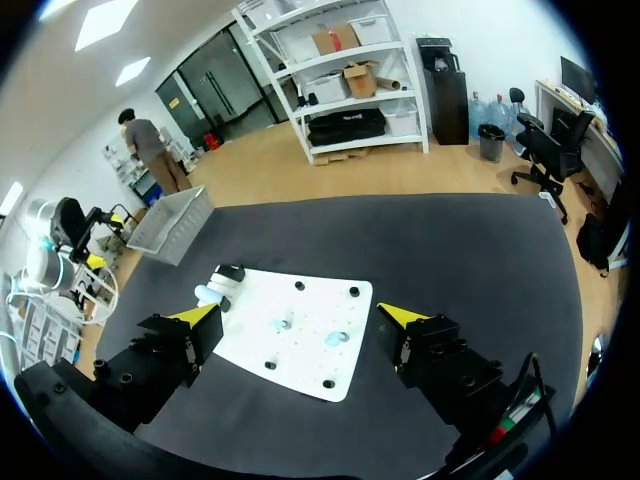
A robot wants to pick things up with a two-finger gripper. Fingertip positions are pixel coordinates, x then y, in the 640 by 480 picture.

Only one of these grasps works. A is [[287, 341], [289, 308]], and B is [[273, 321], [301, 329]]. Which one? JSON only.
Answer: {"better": "A", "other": "finger_hits_object"}

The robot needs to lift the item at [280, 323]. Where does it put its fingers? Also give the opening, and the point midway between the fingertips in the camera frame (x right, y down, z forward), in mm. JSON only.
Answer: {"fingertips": [[281, 337], [287, 313]], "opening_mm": 36, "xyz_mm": [-29, 124, 266]}

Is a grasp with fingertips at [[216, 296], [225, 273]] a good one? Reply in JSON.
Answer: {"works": false, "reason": "finger_hits_object"}

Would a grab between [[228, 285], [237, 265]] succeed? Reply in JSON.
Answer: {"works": true}

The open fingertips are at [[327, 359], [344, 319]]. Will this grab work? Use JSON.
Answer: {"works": true}

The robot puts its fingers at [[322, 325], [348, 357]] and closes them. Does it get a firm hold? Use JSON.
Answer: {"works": true}

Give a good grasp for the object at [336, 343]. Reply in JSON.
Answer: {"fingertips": [[319, 360], [353, 317]]}

